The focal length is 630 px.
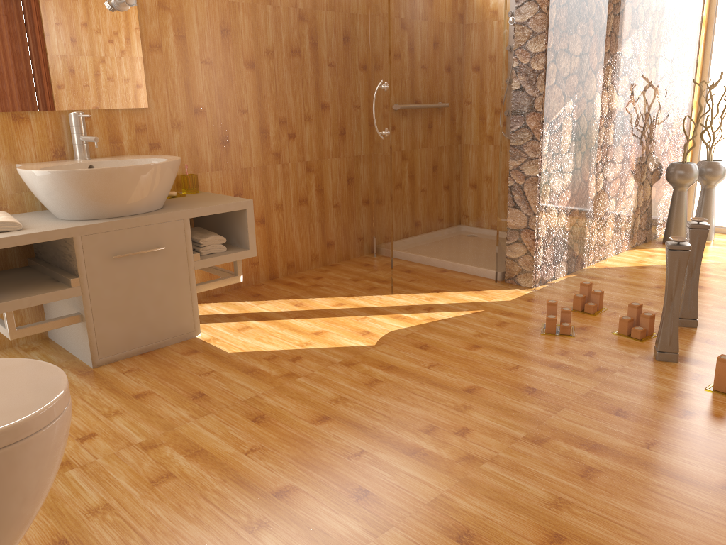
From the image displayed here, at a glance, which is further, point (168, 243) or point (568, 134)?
point (568, 134)

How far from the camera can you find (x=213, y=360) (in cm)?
254

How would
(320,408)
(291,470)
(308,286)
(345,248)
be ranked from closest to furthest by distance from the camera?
(291,470) < (320,408) < (308,286) < (345,248)

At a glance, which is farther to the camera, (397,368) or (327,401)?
(397,368)

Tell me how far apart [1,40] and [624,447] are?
2.71 metres

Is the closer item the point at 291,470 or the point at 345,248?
the point at 291,470

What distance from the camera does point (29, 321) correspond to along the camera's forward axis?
2761 millimetres

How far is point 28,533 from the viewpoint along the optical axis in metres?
1.54

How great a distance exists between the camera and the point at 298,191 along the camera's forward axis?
12.1 ft

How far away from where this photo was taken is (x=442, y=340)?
2684mm

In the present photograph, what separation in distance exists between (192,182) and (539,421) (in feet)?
6.53

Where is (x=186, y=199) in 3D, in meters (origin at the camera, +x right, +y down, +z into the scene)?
(-0.82, -0.34, 2.94)

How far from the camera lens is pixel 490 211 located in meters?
4.62

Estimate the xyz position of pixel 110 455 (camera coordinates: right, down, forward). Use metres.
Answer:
(-0.75, 0.54, 1.87)

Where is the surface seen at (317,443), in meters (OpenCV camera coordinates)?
(-0.14, 0.52, 1.91)

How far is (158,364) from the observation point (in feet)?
8.25

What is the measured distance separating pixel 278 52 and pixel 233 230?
110cm

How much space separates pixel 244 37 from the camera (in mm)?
3259

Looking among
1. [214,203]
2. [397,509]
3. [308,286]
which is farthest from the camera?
[308,286]

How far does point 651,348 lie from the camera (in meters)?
2.55

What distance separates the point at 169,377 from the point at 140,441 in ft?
1.53

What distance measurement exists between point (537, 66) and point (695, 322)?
139 cm

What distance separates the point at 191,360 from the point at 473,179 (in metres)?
2.82
